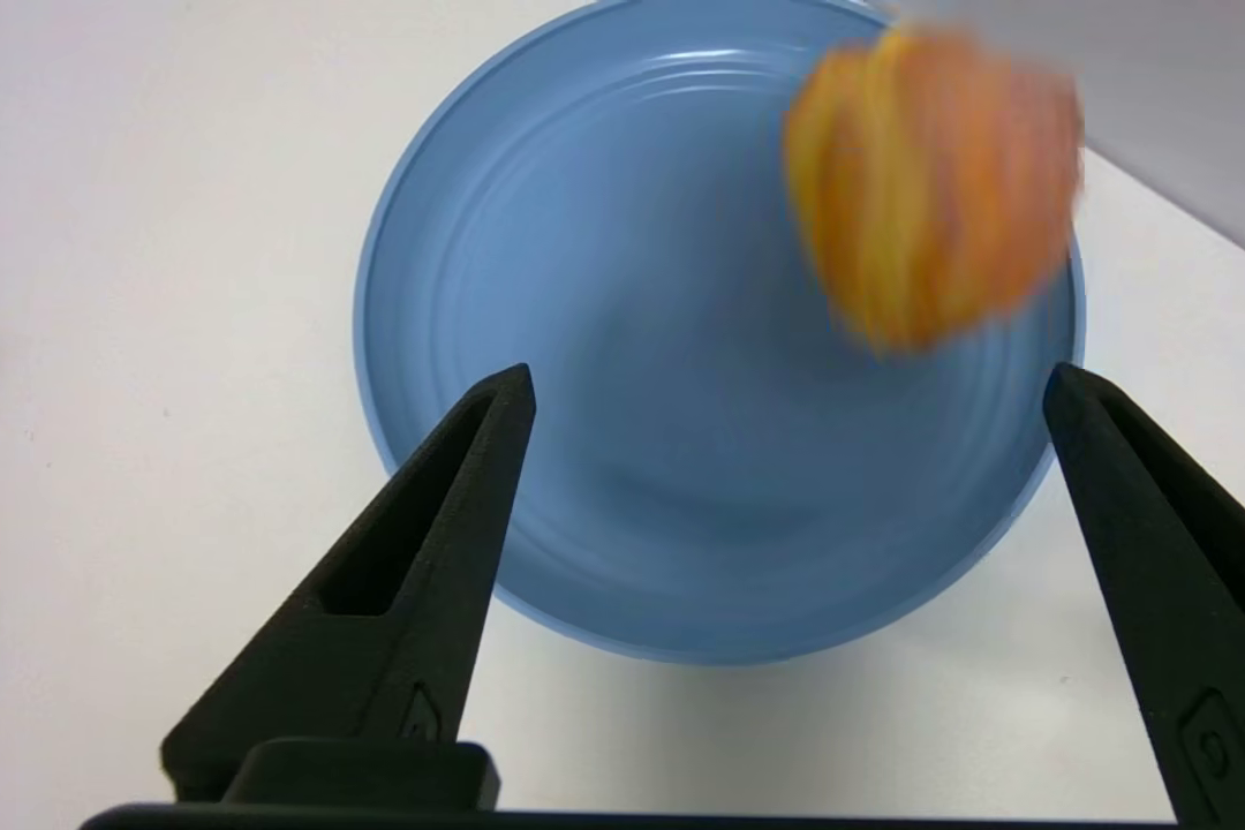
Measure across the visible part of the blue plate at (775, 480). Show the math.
Physical span ~ 21.3 cm
Edge pixels: (490, 61), (921, 603)
Span in the image = sqrt((921 - 490)**2 + (603 - 61)**2) = 692 px
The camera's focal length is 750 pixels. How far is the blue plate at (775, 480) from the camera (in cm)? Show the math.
Depth = focal length * physical span / span in the image = 750 * 21.3 / 692 = 23.1 cm
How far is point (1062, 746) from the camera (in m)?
0.206
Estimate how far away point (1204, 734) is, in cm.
7.6
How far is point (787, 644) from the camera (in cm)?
20.1
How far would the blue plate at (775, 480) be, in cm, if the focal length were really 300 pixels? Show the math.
Depth = focal length * physical span / span in the image = 300 * 21.3 / 692 = 9.2 cm
